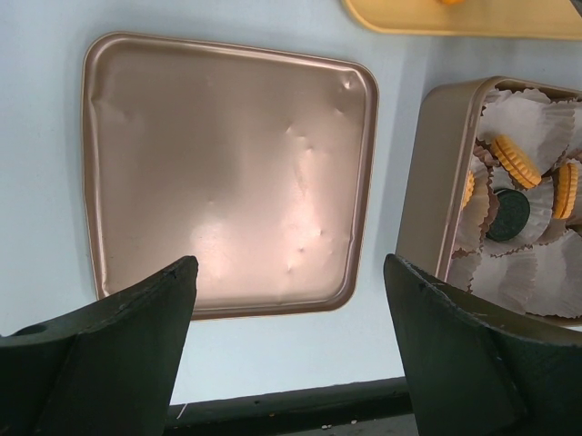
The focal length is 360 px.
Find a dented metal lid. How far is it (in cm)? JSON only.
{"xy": [227, 227], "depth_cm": 25.2}
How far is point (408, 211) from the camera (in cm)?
28.2
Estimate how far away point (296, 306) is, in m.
0.282
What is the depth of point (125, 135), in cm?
21.9
